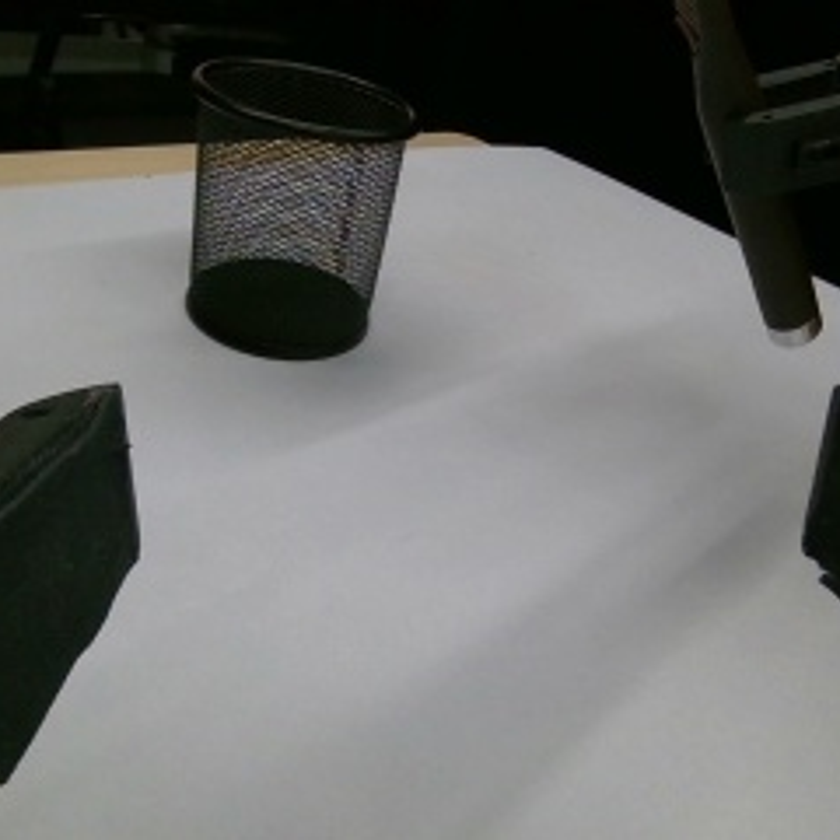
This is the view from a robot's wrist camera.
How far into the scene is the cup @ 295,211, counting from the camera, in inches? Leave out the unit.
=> 11.2
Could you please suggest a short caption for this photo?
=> Mesh pen holder on a white tabletop
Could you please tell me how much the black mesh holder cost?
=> I'm sorry, but the price of the holder can't be told from the photo.
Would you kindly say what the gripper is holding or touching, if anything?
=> Nothing, as far as can be seen
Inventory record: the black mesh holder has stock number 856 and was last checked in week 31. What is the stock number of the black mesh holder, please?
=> 856
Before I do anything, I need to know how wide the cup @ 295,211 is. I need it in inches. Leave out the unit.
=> 3.0
